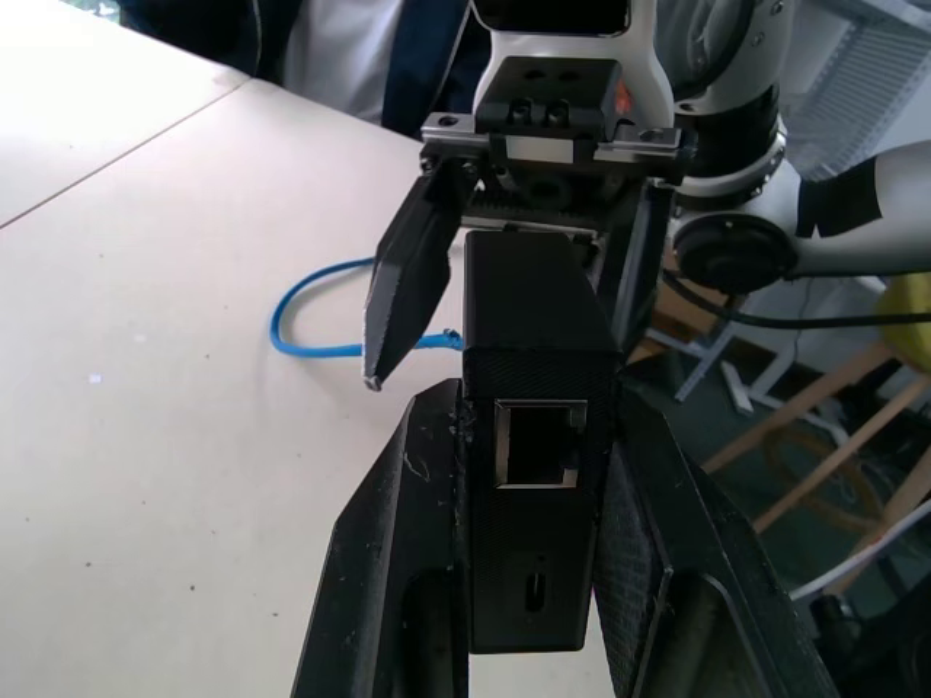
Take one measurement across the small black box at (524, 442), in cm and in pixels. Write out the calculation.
Real size ≈ 2.0 cm
Opposite edges: (466, 441), (610, 444)
Apparent size = √((610 - 466)² + (444 - 441)²) = 144 px
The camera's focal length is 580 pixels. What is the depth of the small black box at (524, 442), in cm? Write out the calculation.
Distance from the camera = focal length × real size / apparent size = 580 × 2.0 / 144 = 8.1 cm
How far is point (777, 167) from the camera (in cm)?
29.7
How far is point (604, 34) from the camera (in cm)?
15.5
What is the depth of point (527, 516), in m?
0.08
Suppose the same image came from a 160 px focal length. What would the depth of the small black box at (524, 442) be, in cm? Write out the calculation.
Distance from the camera = focal length × real size / apparent size = 160 × 2.0 / 144 = 2.2 cm
